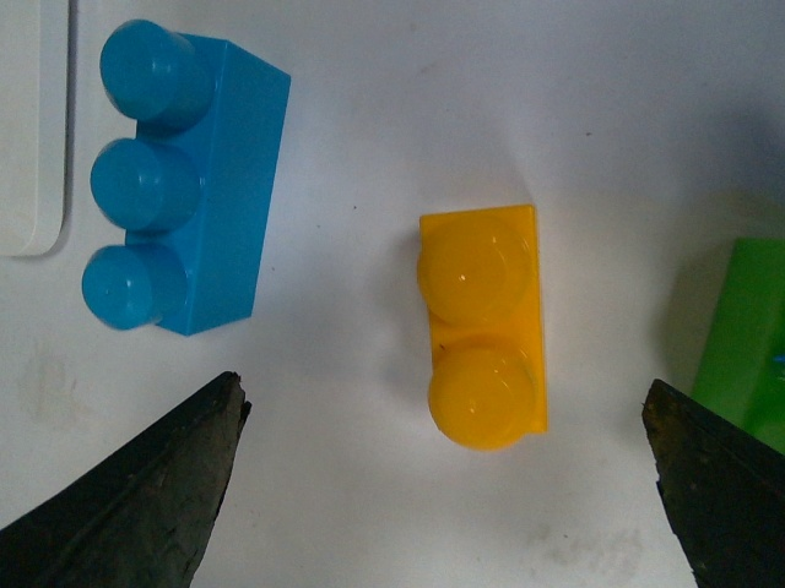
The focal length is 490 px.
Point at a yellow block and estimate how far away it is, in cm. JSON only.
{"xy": [478, 266], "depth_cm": 11.2}
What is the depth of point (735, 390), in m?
0.12
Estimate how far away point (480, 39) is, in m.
0.16
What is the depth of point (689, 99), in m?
0.14
